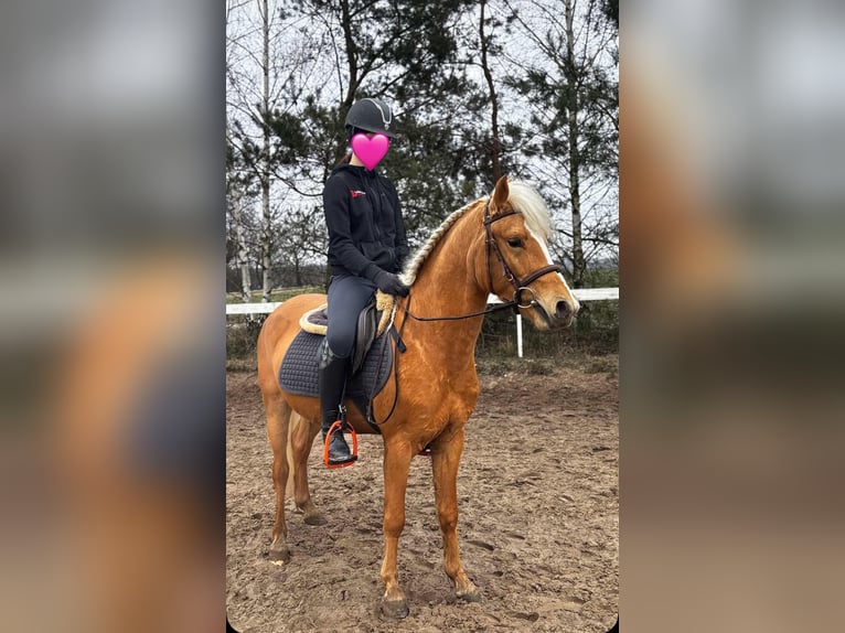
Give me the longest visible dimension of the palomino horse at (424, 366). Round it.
Around 1.8 metres
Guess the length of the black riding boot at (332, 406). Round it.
Around 0.5 metres
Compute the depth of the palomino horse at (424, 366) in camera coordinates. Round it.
Around 2.3 metres
